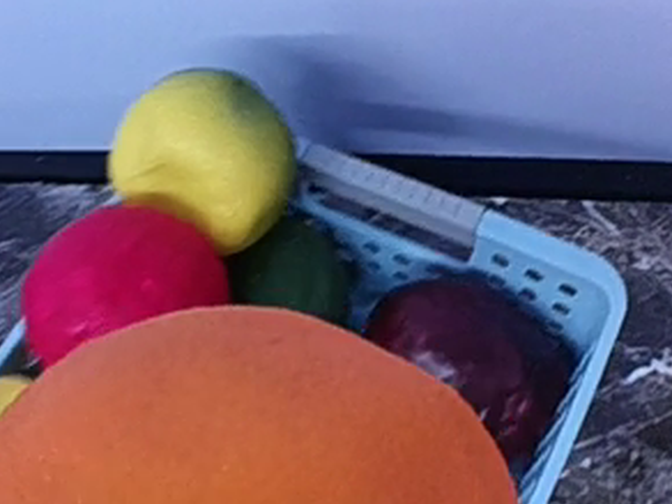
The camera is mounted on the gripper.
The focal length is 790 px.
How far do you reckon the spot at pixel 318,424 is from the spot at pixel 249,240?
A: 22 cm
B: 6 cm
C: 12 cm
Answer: A
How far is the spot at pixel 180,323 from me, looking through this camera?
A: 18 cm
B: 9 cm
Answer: B
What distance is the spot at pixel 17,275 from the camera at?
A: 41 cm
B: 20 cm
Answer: A
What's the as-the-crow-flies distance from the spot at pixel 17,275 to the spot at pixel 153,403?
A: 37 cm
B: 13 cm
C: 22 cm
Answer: A
